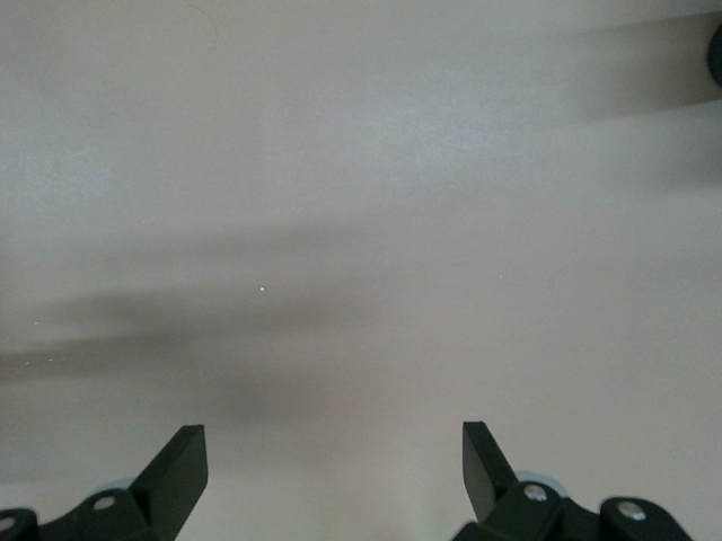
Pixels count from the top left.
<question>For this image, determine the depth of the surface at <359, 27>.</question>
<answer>506 millimeters</answer>
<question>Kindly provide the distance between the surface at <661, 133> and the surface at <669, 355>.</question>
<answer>296 millimeters</answer>
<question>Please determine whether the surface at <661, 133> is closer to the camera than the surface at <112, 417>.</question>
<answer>Yes</answer>
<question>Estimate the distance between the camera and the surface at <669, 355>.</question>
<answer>591 millimeters</answer>
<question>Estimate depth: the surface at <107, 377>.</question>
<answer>601 millimeters</answer>
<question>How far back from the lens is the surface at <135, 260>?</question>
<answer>566 millimeters</answer>
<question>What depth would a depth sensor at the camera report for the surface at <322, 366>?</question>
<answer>597 millimeters</answer>
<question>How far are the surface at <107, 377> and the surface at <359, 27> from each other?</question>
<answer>564 millimeters</answer>
